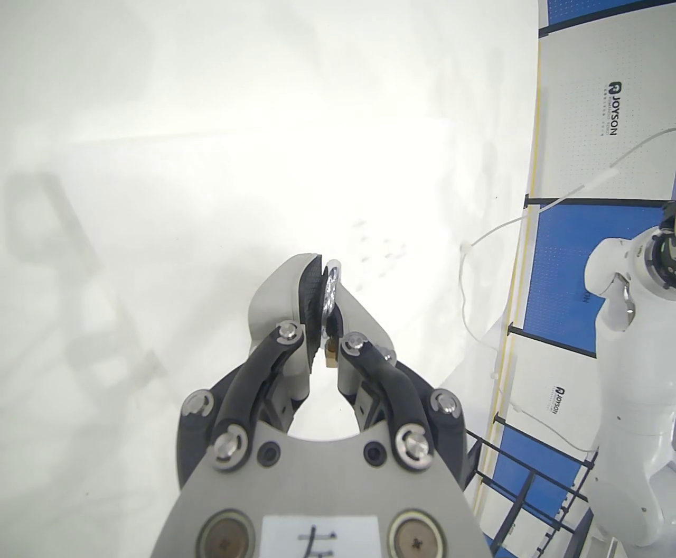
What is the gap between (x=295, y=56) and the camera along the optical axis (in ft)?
0.46

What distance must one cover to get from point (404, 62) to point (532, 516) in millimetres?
5627

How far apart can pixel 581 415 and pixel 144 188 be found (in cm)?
429.6

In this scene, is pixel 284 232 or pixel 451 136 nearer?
pixel 284 232

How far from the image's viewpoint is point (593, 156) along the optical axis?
1.99 m

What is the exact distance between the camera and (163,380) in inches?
5.45

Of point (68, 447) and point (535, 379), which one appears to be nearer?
point (68, 447)

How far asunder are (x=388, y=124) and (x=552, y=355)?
3749mm

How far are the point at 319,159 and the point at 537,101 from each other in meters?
3.20

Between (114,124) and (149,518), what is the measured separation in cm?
23.0

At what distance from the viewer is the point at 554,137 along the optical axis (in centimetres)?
216.4

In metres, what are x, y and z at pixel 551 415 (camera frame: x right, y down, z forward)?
(2.817, 1.713, 2.976)

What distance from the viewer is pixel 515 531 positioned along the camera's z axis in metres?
3.54

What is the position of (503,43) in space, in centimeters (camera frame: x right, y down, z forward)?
(22.1, -29.8, 28.8)

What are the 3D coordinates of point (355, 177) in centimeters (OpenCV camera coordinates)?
(2.1, -7.6, 18.8)

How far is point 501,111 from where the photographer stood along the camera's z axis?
31.9 cm

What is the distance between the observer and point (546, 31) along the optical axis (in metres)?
1.87

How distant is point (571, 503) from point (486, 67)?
190.36 inches

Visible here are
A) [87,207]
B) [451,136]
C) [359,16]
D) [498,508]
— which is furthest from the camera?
[498,508]

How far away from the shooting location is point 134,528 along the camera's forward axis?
146mm

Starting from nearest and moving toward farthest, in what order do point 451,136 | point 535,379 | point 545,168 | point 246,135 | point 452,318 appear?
point 246,135 → point 451,136 → point 452,318 → point 545,168 → point 535,379

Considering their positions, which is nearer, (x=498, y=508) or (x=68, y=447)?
(x=68, y=447)

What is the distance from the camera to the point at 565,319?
2.53 meters
